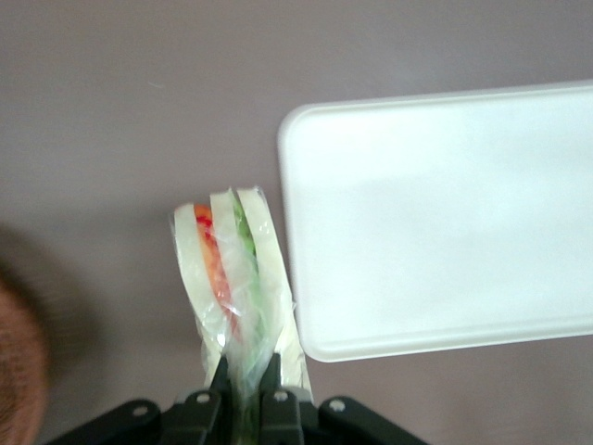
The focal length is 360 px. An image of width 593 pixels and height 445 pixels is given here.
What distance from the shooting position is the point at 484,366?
1.353ft

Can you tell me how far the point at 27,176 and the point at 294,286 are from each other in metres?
0.29

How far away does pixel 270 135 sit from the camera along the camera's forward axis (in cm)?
35.3

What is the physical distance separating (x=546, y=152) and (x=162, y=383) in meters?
0.48

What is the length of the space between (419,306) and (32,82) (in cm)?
44.5

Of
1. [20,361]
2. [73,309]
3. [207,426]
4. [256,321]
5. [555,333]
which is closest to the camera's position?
[207,426]

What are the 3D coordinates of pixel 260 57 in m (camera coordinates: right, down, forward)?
(-0.036, -0.160, 0.339)

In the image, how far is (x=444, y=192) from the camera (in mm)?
370

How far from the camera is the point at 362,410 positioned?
10.7 centimetres

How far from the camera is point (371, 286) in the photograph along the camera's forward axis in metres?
0.39

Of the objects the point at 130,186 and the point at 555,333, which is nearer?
the point at 130,186

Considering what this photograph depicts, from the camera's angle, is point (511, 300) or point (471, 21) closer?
point (471, 21)

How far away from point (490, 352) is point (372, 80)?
1.077 ft

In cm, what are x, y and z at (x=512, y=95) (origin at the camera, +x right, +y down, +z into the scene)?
(21.3, -13.0, 35.5)

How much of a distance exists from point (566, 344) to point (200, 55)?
0.50 meters

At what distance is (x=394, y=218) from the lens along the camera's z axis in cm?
37.3

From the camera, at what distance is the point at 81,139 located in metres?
0.35

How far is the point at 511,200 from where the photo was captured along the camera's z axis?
375 millimetres

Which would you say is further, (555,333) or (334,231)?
(555,333)

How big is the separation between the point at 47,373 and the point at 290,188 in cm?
33.1

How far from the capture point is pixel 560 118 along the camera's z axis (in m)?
0.36

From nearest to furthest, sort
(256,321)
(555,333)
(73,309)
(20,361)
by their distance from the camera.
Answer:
(256,321)
(20,361)
(73,309)
(555,333)

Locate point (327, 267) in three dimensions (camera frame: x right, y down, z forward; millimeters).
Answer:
(30, 42, 379)
